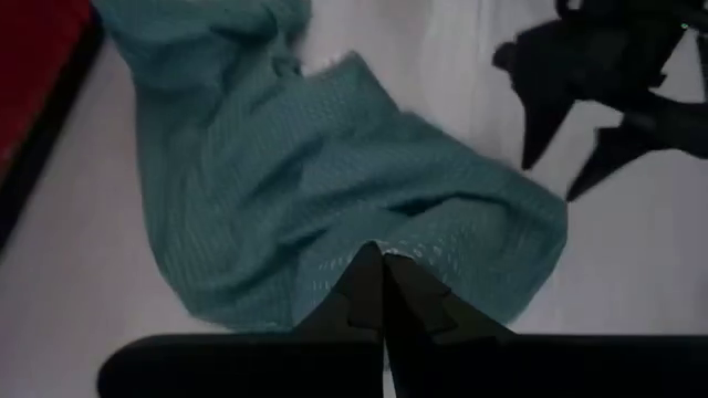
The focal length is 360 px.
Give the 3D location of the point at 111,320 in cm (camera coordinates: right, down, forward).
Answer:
(-24.0, 11.5, 34.6)

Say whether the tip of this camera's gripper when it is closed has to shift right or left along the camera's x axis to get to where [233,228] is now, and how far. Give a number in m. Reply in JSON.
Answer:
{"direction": "left", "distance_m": 0.126}

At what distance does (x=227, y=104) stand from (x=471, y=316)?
0.366 m

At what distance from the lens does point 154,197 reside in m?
0.359

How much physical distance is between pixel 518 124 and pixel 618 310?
0.205 metres

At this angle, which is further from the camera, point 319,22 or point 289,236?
point 319,22

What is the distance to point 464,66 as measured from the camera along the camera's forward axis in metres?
0.418

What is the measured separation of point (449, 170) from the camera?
0.323 meters

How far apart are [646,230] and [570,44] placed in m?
0.233

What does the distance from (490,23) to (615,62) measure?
0.856 feet

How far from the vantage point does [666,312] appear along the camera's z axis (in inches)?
12.61

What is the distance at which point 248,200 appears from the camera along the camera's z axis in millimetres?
342

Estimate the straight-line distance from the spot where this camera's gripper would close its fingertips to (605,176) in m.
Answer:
0.242

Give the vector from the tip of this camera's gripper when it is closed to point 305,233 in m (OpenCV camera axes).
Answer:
(-0.056, 0.009, 0.215)

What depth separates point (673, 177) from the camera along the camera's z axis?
1.181 feet

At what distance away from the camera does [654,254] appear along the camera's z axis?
337 millimetres

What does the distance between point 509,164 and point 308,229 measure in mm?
220

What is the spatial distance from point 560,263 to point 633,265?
67mm

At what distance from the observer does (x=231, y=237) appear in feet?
1.101

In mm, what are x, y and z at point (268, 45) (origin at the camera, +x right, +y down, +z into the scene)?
(-97, -170, 388)

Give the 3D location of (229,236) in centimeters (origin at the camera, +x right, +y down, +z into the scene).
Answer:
(-12.0, 3.2, 33.6)

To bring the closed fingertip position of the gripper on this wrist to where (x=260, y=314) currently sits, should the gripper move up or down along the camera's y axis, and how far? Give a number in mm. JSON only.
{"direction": "down", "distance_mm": 83}

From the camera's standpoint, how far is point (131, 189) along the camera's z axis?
15.47 inches
